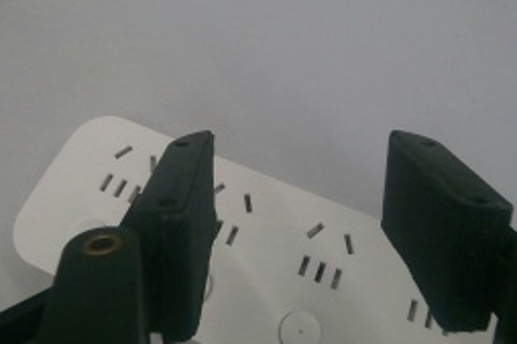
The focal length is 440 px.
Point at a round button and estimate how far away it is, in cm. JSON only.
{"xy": [298, 326], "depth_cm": 15.6}
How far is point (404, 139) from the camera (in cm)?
9.8
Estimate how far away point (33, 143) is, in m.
0.22
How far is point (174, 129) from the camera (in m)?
0.23
